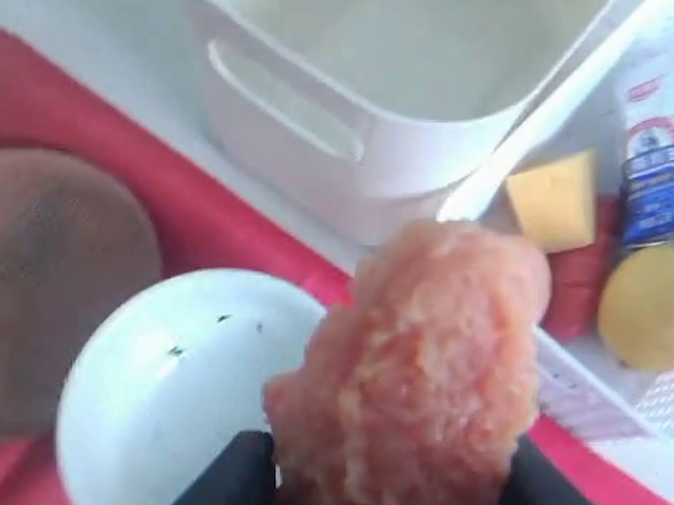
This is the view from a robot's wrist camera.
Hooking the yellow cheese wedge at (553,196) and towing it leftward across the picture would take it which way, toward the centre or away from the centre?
toward the centre
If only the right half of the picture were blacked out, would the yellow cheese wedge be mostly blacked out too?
yes
